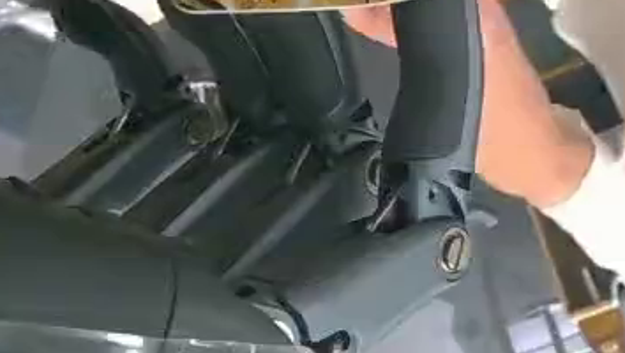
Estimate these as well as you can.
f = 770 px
(1) What is the depth value of the surface at 618,25? A rough figure will do.
Solution: About 74 cm.
(2) which one closer to camera, the surface at 602,41 or the surface at 482,299?
Solution: The surface at 602,41.
(3) What is the distance between the camera and the surface at 428,15? A rough figure will do.
Solution: About 13 cm.
